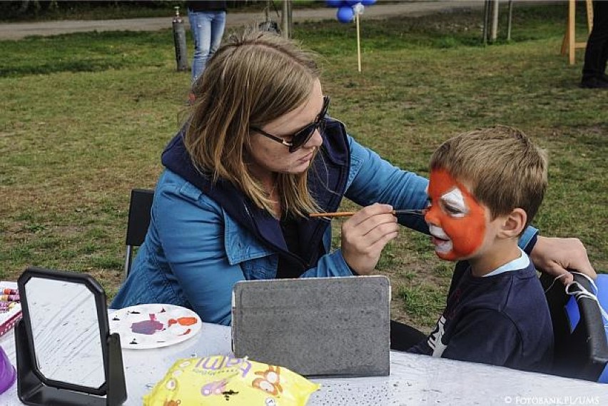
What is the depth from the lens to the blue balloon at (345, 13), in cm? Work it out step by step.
Edge pixels: (336, 14), (354, 14)
Real size across the line of sight ≈ 26.7 cm
Size in pixels = 354 - 336 = 18 px
Focal length ≈ 720 px
Distance = focal length * real size / size in pixels = 720 * 26.7 / 18 = 1068.0 cm
